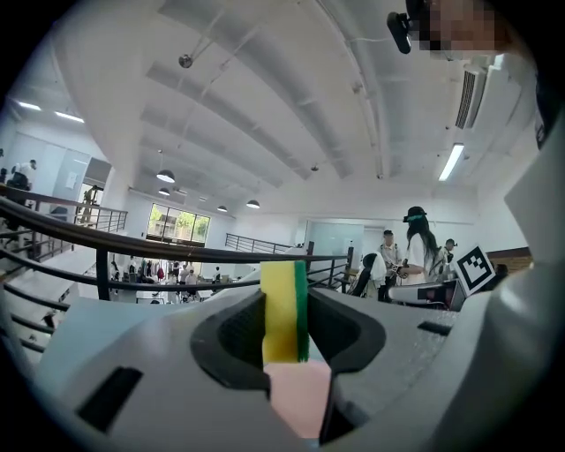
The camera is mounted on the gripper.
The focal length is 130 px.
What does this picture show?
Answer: A dark gripper holds a yellow and green sponge above a light surface, with railings and several people in a large white-ceilinged room behind it.
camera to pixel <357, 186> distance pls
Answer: Approx. 3.93 m
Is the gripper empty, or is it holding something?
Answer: The gripper is holding something between its jaws.
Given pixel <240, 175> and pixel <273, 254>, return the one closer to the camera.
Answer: Pixel <273, 254>
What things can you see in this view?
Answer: I can see a sponge, a gripper, dark railings, hanging lamps, windows, a black and white square marker and several people.
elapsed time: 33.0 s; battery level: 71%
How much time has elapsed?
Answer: The elapsed time is 33.0 s.
